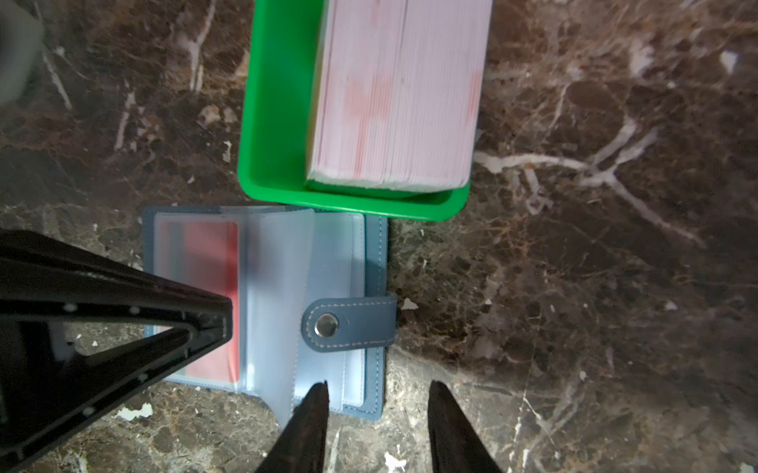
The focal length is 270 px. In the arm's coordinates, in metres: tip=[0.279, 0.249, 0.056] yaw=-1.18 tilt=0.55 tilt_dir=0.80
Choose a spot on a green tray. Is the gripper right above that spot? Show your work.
Green tray: pixel (288, 20)
Going straight down, the gripper lands at: (398, 348)
Error right in the picture ~ -0.048 m
Error up in the picture ~ 0.149 m
Picture right, in the arm's axes = (cos(yaw), sin(yaw)) = (cos(-1.18), sin(-1.18)) = (0.381, -0.925)
Picture up, in the arm's axes = (-sin(yaw), cos(yaw)) = (0.925, 0.381)
Move = error right * picture right + error up * picture up = -0.048 * (0.381, -0.925) + 0.149 * (0.925, 0.381) = (0.120, 0.101) m
Goal = tip + move = (0.279, 0.249) + (0.120, 0.101) = (0.399, 0.350) m
Distance to move = sqrt(0.120**2 + 0.101**2) = 0.157 m
Lined up (within 0.02 m)? 0.157 >= 0.02, so no
